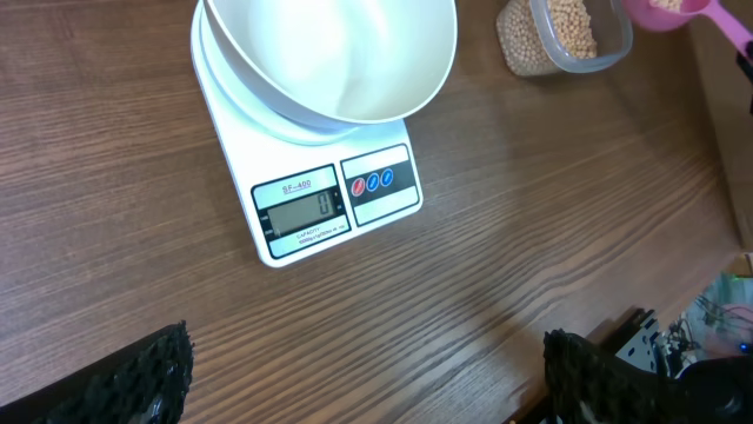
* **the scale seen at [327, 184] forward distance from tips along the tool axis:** 7.9 inches.
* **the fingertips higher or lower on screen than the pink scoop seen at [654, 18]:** Lower.
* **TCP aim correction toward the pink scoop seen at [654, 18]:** Right: 9.9 inches, up: 3.2 inches.
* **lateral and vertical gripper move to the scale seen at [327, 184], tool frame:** Left: 1.5 inches, down: 1.4 inches.
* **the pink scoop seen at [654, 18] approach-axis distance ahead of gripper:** 12.4 inches.
